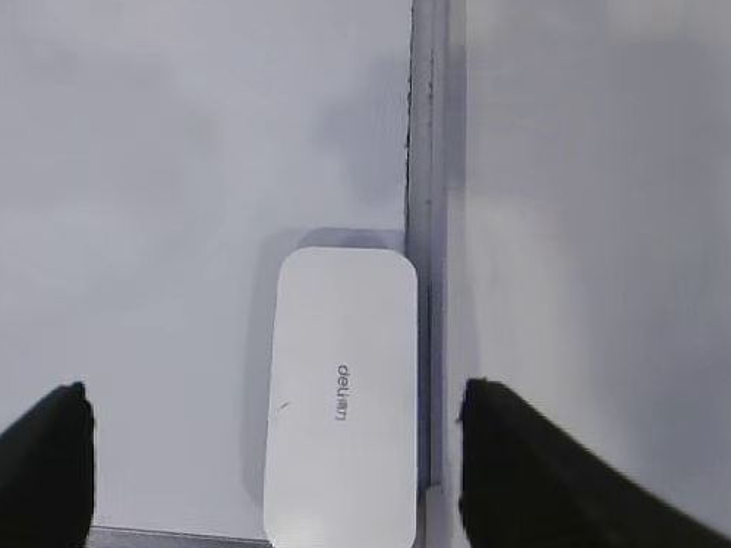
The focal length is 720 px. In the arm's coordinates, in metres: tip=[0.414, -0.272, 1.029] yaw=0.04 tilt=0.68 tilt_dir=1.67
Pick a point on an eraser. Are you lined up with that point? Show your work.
Eraser: at (340, 405)
Spot straight below the gripper: (287, 447)
Offset right in the picture ≈ 0.023 m
Offset up in the picture ≈ 0.017 m
Picture right, in the arm's axes = (cos(yaw), sin(yaw)) = (cos(0.04), sin(0.04)) = (0.999, 0.040)
Picture up, in the arm's axes = (-sin(yaw), cos(yaw)) = (-0.040, 0.999)
Move = offset right × picture right + offset up × picture up = 0.023 × (0.999, 0.040) + 0.017 × (-0.040, 0.999) = (0.022, 0.018) m
New position = tip + move = (0.414, -0.272) + (0.022, 0.018) = (0.436, -0.254) m
Distance to move = √(0.022² + 0.018²) = 0.028 m
Lined up (within 0.02 m)? 0.028 ≥ 0.02, so no
